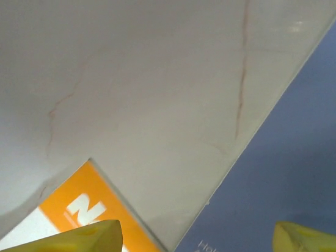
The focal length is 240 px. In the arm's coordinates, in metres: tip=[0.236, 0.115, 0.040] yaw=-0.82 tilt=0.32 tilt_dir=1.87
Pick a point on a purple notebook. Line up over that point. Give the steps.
Purple notebook: at (317, 152)
Where the gripper would land: (213, 199)
Offset right in the image ≈ 0.042 m
Offset up in the image ≈ 0.029 m
Image right, in the arm's axes = (cos(yaw), sin(yaw)) = (cos(-0.82), sin(-0.82)) = (0.682, -0.731)
Image up, in the arm's axes = (-sin(yaw), cos(yaw)) = (0.731, 0.682)
Move = offset right × image right + offset up × image up = 0.042 × (0.682, -0.731) + 0.029 × (0.731, 0.682) = (0.050, -0.011) m
Goal = tip + move = (0.236, 0.115) + (0.050, -0.011) = (0.286, 0.104) m
Distance to move = √(0.050² + (-0.011)²) = 0.051 m
Lined up before the move (within 0.02 m)? 0.051 ≥ 0.02, so no
